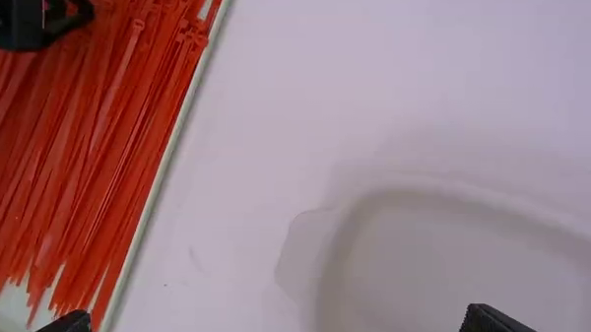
From the wrist camera, does the tray located at (3, 318) show up left or right of the gripper? Format: JSON -> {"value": "left"}
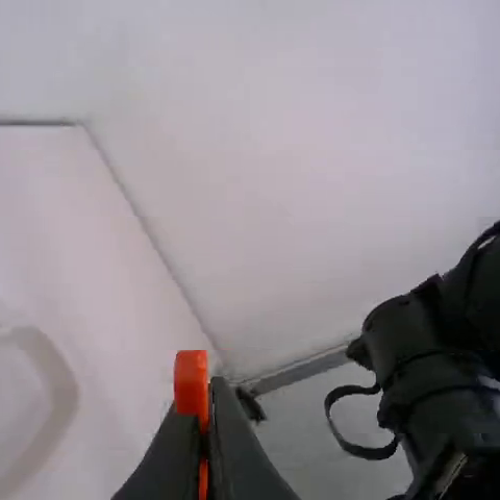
From the wrist camera, does the white dish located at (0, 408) show up left or right of the gripper? Format: JSON -> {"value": "left"}
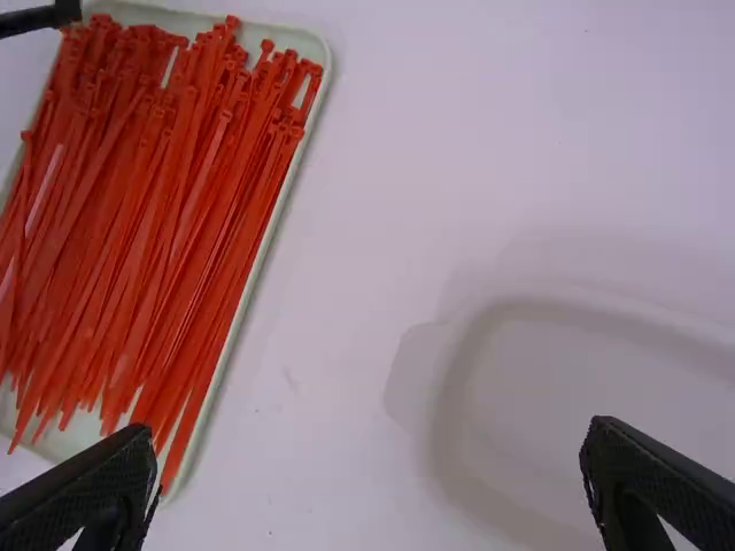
From the wrist camera, does the tray located at (54, 447) show up left or right of the gripper? Format: JSON -> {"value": "left"}
